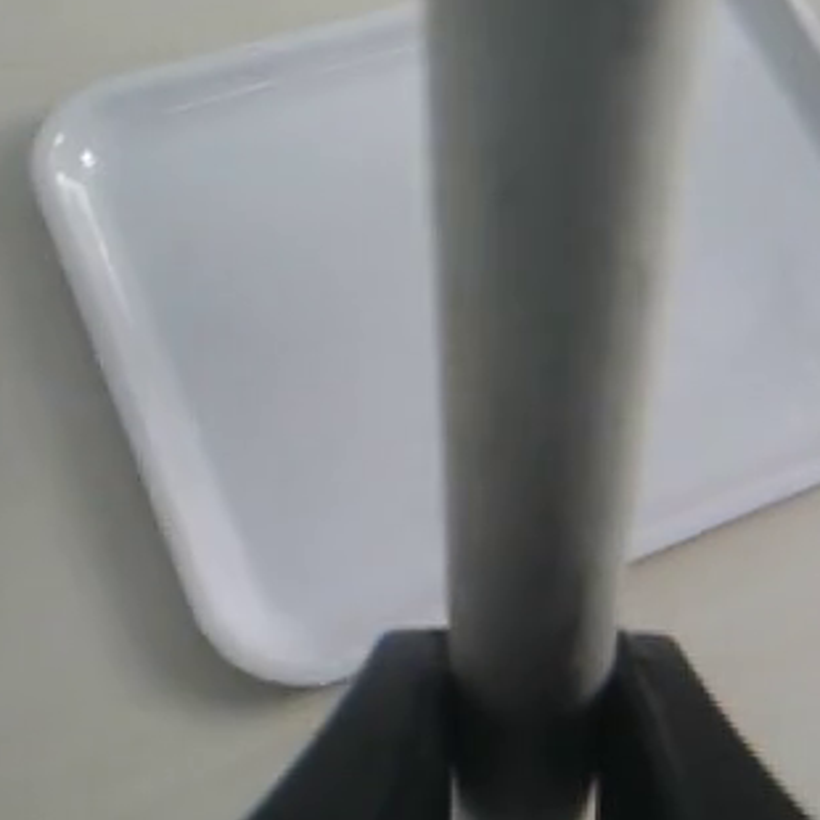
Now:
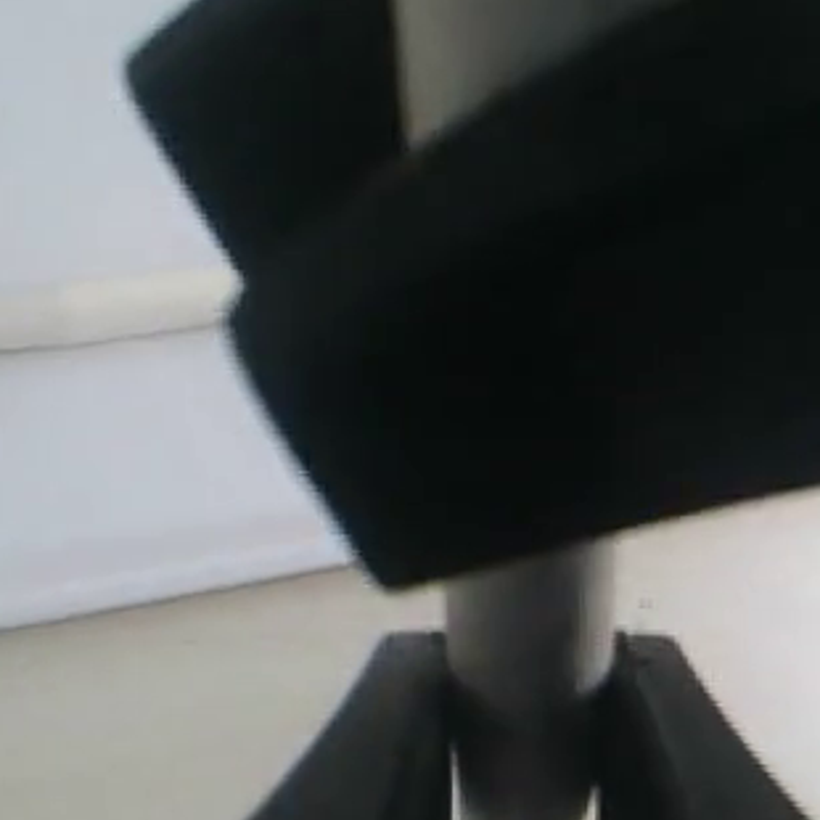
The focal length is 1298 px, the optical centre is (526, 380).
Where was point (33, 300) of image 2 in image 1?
[304, 409]
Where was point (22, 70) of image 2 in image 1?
[256, 221]
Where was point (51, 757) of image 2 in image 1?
hidden
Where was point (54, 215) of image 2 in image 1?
[305, 335]
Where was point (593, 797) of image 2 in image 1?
on the gripper
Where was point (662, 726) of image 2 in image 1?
on the gripper
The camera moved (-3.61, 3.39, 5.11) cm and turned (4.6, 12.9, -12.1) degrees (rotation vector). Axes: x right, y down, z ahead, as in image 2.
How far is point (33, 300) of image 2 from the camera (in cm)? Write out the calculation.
Same point in image 1: (304, 409)
Lens distortion: small
With the camera's turn undone = (304, 409) rotated by (-4.6, -12.9, 12.1) degrees = (-27, 436)
Parallax in y = 436 − 300 = 136 px
Pixels from centre = 436 − 380 = 56 px
Depth = (focal length × move down − pixels from centre × move ahead) ÷ parallax = (1298 × 3.39 − 56 × 5.11) ÷ 136 = (4400.22 − 286.16) ÷ 136 = 4114.06 ÷ 136 = 30.3 cm
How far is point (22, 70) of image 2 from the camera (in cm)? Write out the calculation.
Same point in image 1: (256, 221)
Lens distortion: small
With the camera's turn undone = (256, 221) rotated by (-4.6, -12.9, 12.1) degrees = (-31, 229)
Parallax in y = 229 − 70 = 159 px
Pixels from centre = 229 − 380 = -151 px
Depth = (focal length × move down − pixels from centre × move ahead) ÷ parallax = (1298 × 3.39 − (-151) × 5.11) ÷ 159 = (4400.22 − (-771.61)) ÷ 159 = 5171.83 ÷ 159 = 32.5 cm
